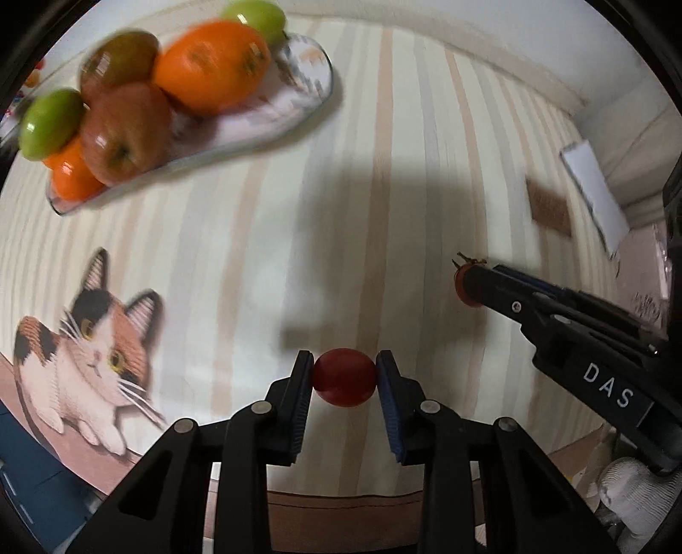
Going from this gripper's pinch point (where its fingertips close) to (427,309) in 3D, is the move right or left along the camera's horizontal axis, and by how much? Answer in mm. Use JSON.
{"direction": "right", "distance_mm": 65}

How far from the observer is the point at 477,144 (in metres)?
0.224

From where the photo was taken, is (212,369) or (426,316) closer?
(212,369)

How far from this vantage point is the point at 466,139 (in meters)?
0.222

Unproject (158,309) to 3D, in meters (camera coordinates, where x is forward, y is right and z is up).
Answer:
(0.165, -0.143, -0.015)

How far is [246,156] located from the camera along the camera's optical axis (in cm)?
18.5

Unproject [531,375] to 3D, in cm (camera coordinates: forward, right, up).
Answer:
(20.5, 19.2, -8.8)

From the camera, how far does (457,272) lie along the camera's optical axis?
0.199 metres

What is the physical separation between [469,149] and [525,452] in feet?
0.884

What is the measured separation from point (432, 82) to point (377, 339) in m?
0.300

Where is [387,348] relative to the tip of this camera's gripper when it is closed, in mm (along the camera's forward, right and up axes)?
(56, 33, -9)

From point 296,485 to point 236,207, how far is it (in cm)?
22.6

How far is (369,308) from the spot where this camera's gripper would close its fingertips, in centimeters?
6.5

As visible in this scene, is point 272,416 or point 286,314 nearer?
point 272,416

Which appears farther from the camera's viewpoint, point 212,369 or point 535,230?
point 535,230

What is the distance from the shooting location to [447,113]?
8.78 inches

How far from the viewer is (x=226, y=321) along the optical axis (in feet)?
0.567

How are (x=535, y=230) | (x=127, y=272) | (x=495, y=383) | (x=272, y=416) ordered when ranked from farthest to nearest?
(x=535, y=230) → (x=495, y=383) → (x=127, y=272) → (x=272, y=416)

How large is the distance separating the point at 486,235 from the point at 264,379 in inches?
8.74

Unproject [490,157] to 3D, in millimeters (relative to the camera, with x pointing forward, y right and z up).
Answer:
(224, 161, 144)

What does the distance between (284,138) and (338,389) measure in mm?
197

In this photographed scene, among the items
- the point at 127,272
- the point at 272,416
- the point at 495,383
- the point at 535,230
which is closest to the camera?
the point at 272,416

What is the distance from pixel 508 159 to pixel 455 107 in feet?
0.279

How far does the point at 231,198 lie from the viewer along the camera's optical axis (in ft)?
0.597

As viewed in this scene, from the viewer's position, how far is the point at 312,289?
0.184 metres

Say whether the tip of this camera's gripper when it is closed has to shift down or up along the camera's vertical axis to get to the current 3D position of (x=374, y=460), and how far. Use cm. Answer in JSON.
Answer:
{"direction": "down", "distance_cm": 10.2}

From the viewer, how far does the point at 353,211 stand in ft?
0.637
